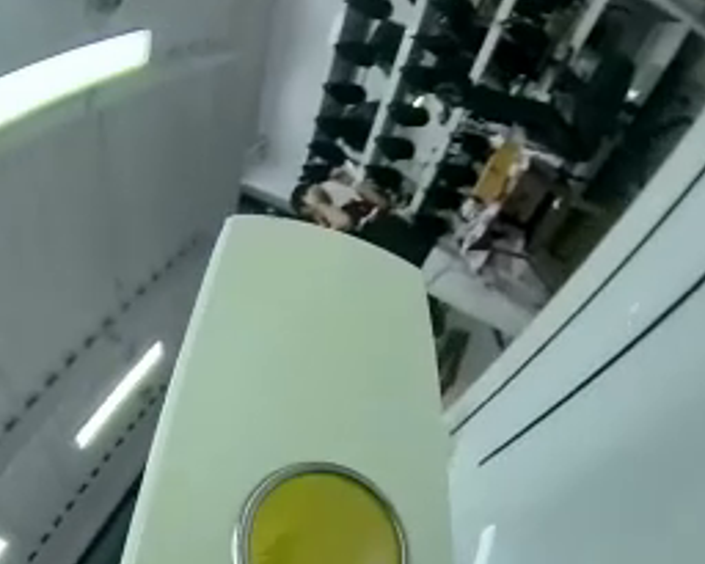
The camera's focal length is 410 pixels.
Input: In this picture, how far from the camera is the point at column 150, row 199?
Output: Somewhere near 127.5 inches.
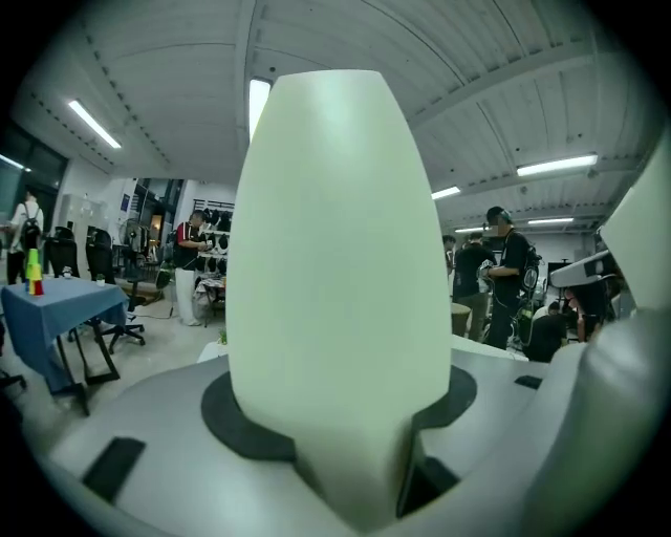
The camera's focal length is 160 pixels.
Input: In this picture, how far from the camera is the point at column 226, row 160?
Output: Somewhere near 93.9 inches.
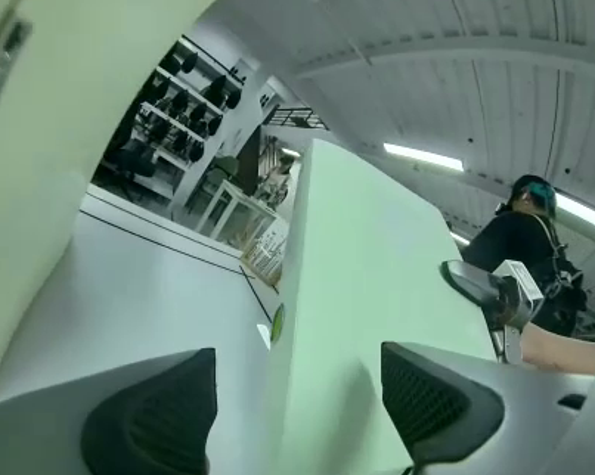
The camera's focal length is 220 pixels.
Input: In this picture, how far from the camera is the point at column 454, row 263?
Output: Somewhere near 8.2 inches.
